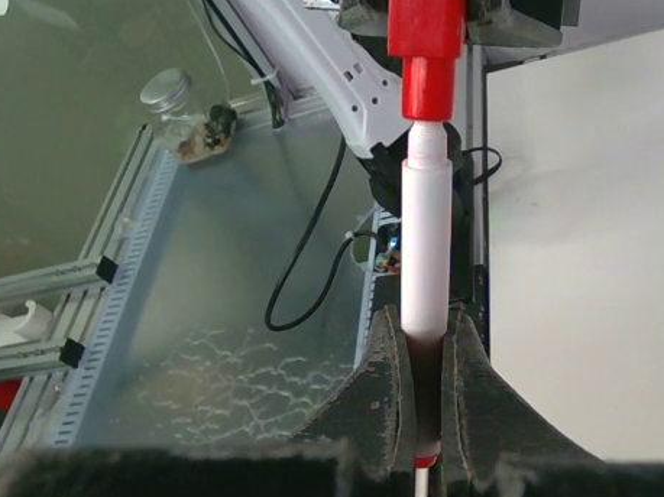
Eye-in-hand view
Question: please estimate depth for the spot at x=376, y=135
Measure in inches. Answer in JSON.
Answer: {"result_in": 20.6}

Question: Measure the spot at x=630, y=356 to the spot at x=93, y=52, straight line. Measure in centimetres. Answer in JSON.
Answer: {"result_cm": 141.6}

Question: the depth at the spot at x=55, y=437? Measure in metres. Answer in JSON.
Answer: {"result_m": 0.743}

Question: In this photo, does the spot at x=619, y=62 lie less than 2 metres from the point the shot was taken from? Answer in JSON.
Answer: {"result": true}

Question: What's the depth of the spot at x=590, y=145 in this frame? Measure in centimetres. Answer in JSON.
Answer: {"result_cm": 63.0}

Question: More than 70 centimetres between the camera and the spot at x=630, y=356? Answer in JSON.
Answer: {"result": false}

